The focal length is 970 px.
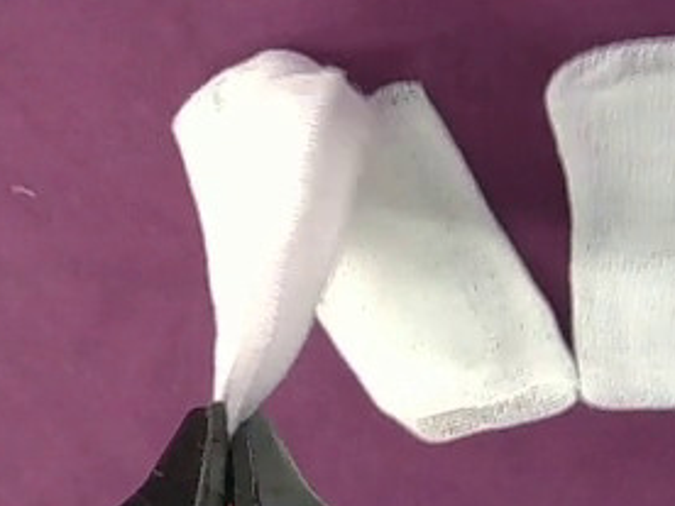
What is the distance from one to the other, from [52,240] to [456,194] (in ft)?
0.35

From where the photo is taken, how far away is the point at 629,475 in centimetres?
19.4

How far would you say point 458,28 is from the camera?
158 millimetres

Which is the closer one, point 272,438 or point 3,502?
point 272,438

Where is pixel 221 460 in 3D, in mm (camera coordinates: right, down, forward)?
(-14, 26, 117)

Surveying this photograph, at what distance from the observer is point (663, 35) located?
0.479 ft

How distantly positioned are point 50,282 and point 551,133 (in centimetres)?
13.4

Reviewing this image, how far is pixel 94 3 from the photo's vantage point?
18.4 centimetres

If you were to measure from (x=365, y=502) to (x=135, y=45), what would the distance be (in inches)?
4.74

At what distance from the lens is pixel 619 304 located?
0.557 feet

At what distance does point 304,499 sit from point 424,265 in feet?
0.28

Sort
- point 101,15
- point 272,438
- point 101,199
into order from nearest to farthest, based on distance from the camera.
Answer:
point 272,438 → point 101,15 → point 101,199

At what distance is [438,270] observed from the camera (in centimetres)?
18.1

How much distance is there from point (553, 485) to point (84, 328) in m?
0.12

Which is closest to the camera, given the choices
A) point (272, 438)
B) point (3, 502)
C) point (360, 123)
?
point (272, 438)

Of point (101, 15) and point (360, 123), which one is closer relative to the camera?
point (360, 123)

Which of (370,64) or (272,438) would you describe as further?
(370,64)

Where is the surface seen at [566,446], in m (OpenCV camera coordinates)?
(0.046, 0.039, 0.196)

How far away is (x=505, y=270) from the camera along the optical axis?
175 mm

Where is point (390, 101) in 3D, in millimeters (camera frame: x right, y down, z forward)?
(9, -26, 168)

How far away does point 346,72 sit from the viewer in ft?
0.56

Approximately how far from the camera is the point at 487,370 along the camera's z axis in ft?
0.61

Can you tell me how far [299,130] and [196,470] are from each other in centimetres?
5.8
